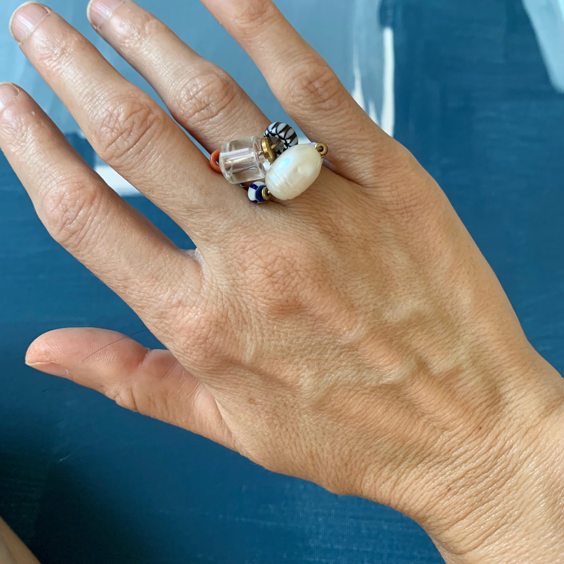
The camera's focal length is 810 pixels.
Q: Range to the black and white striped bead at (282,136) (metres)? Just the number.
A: 0.234
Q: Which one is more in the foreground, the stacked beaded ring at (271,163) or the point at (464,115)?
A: stacked beaded ring at (271,163)
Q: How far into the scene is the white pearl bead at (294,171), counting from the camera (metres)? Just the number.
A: 0.224
